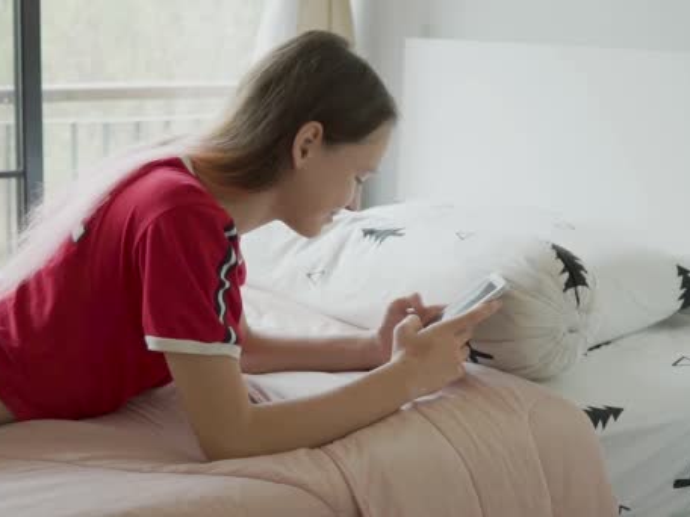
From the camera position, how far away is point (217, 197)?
4.75ft

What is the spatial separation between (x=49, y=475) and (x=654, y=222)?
1319 mm

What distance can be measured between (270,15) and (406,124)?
20.1 inches

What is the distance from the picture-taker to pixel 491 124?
2.47 metres

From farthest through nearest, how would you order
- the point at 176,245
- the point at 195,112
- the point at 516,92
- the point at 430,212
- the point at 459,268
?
the point at 195,112
the point at 516,92
the point at 430,212
the point at 459,268
the point at 176,245

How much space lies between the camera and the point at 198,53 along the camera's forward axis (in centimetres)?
340

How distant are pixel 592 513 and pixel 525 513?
0.38ft

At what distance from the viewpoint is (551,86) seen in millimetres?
2299

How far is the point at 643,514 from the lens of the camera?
1619mm

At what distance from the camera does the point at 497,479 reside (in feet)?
4.49

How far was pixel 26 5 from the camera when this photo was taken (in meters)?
2.87

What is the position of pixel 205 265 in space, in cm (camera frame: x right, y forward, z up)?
(-16, 126, -1)

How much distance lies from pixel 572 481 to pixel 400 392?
0.86ft

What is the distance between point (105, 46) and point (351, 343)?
2.08 m

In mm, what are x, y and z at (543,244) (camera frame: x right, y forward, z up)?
(304, 1670, 22)

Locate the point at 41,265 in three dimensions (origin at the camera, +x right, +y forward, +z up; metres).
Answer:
(-0.39, 1.40, -0.01)

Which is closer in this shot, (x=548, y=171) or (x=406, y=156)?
(x=548, y=171)

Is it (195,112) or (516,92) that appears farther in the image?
(195,112)

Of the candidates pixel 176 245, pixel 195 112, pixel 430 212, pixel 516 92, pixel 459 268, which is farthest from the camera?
pixel 195 112

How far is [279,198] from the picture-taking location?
4.82 feet

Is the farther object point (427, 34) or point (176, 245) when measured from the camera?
point (427, 34)

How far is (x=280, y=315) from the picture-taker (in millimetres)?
1918

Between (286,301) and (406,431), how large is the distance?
67cm
